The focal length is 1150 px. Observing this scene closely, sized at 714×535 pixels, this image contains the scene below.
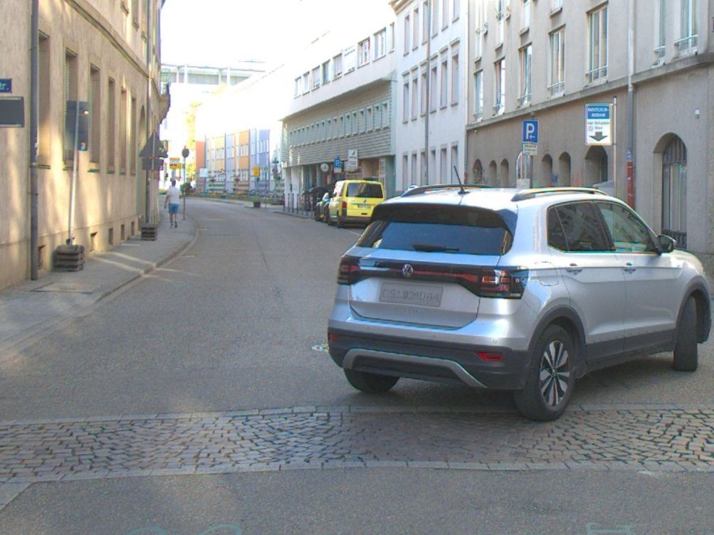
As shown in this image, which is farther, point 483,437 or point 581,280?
point 581,280

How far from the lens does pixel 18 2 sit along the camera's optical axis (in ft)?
60.7

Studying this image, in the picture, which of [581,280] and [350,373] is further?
[350,373]

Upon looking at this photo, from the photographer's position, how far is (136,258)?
26.2m

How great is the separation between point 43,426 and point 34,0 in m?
12.8

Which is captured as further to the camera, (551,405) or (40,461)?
(551,405)

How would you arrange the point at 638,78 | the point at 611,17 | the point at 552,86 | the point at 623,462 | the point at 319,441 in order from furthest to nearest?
1. the point at 552,86
2. the point at 611,17
3. the point at 638,78
4. the point at 319,441
5. the point at 623,462

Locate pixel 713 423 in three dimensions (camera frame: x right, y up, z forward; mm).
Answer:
(2533, -1066, 8040)

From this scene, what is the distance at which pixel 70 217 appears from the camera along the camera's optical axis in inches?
914

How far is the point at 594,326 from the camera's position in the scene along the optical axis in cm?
835

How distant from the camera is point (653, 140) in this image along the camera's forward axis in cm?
2015

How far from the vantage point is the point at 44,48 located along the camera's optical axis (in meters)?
21.0

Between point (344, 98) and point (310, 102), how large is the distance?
1383 centimetres

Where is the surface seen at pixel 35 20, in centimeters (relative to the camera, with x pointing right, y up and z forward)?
(-529, 389, 1940)

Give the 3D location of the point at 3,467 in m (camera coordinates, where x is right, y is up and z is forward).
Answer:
(-2.10, -1.14, 7.21)

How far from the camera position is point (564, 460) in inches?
278

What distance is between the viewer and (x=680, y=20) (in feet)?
62.1

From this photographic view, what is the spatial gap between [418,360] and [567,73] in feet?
63.3

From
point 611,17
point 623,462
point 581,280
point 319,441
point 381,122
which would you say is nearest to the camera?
point 623,462

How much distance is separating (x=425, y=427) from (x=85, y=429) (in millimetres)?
2312

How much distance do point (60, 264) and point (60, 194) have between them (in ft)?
4.31

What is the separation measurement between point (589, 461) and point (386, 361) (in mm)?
1771

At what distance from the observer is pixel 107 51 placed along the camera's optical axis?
91.0 ft
